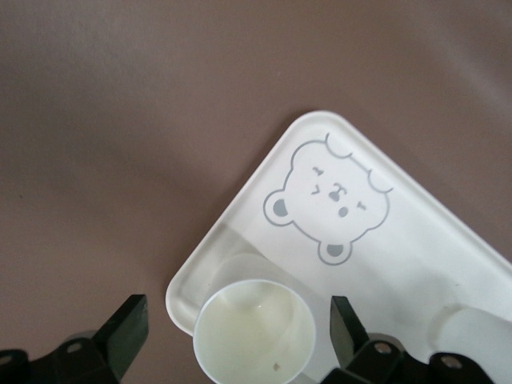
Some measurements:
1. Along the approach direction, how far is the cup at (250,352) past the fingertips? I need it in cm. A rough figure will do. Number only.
5
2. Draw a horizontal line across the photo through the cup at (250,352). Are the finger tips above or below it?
above
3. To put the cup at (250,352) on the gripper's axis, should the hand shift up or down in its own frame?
down
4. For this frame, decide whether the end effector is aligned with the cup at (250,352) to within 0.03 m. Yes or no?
no
